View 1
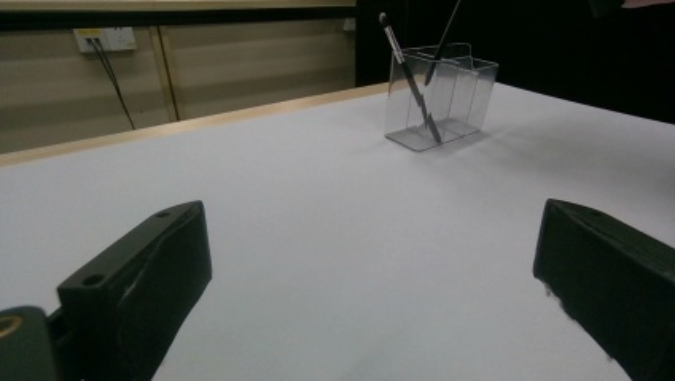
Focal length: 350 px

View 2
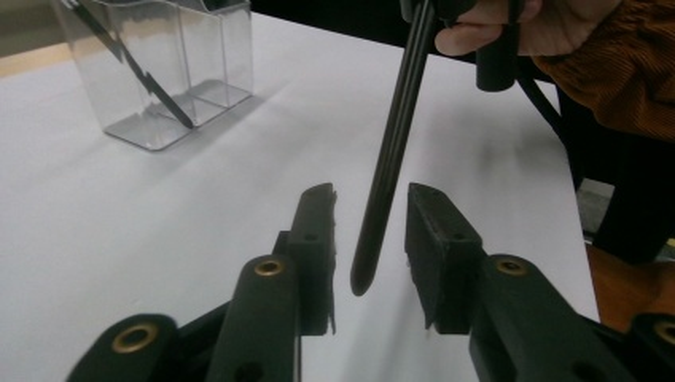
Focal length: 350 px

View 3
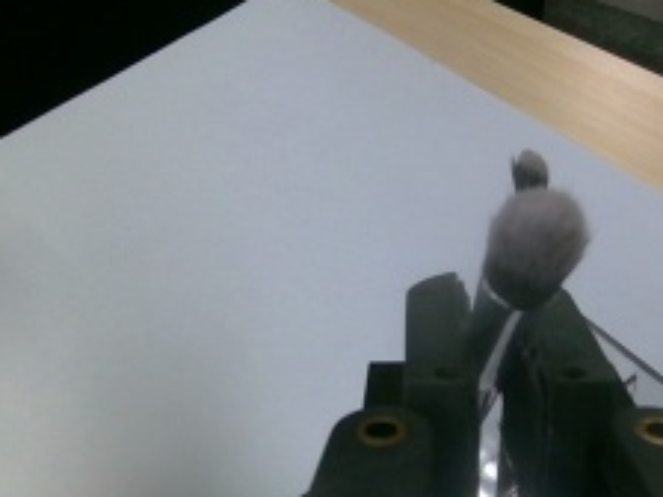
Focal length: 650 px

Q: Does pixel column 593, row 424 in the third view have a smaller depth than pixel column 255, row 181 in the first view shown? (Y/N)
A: Y
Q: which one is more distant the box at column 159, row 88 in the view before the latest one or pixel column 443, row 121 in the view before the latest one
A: pixel column 443, row 121 in the view before the latest one
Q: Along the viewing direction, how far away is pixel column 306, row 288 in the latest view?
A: 33.5 cm
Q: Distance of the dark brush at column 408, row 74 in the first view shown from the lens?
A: 36.4 cm
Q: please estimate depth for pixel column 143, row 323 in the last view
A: 35.1 cm
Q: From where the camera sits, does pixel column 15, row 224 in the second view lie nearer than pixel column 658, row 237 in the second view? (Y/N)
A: Y
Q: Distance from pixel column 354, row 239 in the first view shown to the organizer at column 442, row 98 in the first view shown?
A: 19.9 cm
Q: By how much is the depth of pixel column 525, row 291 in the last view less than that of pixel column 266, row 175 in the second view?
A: 18.1 cm
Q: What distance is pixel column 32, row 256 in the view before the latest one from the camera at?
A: 17.8 cm
